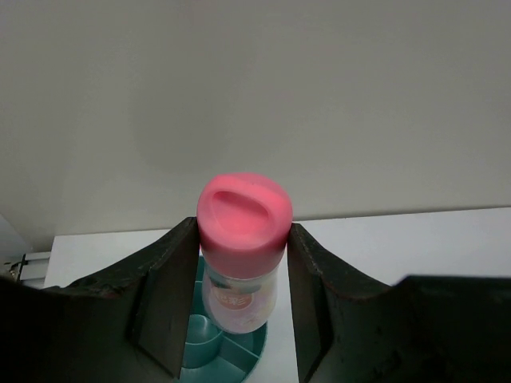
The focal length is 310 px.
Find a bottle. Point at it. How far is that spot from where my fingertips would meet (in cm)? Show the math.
Where the fingertips would meet: pixel (242, 229), depth ≈ 14.9 cm
Bottle: pixel (243, 207), depth ≈ 13.9 cm
Ahead = object depth - fingertip depth = 13.9 - 14.9 = -1.0 cm
Right of the fingertips ≈ 0.1 cm
Down from the fingertips ≈ -1.1 cm
Straight-line distance = sqrt(ahead^2 + right^2 + down^2) = sqrt((-1.0)^2 + 0.1^2 + (-1.1)^2) = 1.5 cm
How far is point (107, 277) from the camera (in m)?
0.081
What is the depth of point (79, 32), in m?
0.249
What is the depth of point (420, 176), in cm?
51.6
